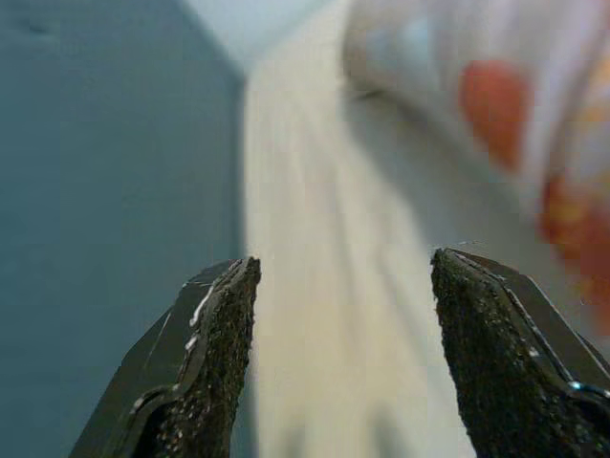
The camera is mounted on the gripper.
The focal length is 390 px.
From the viewpoint of this photo, the spot at x=297, y=342 is 0.338 m away.
Going straight from the spot at x=318, y=233 to the spot at x=265, y=418 covers 0.181 m.
The spot at x=540, y=381 appears at a camera distance of 0.061 m.
From where the picture was taken, the spot at x=543, y=399 is about 0.061 m away.
Of the spot at x=157, y=380 and the spot at x=265, y=418, the one in front from the camera's view is the spot at x=157, y=380.
distance from the spot at x=157, y=380 to the spot at x=297, y=342 is roughly 0.287 m
In the real scene, the spot at x=540, y=381 and the spot at x=509, y=305 are separated by 0.014 m, point to point.
